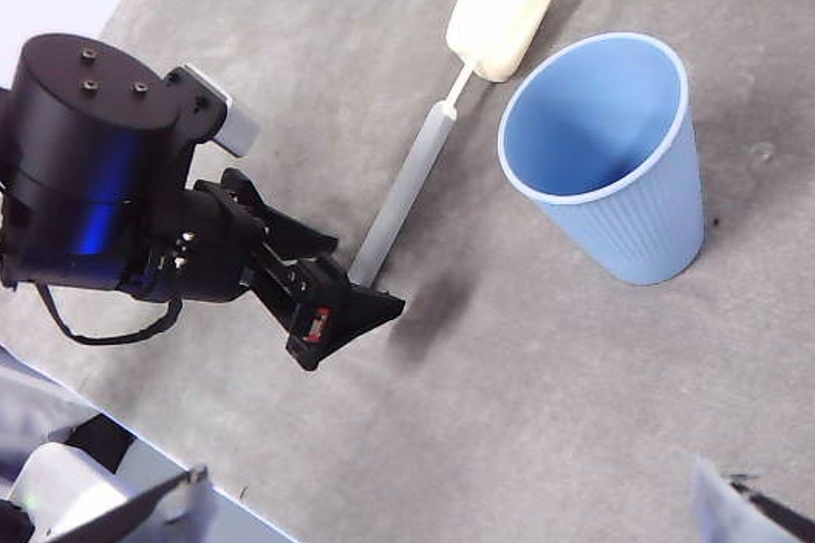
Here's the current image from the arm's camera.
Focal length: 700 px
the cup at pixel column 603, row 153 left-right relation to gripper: right
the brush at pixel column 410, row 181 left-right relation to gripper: left
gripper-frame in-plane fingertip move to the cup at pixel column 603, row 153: right by 0.075m, up by 0.036m
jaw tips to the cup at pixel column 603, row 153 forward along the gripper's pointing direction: 0.261m
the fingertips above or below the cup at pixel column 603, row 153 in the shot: below
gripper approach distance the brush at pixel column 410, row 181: 0.365m
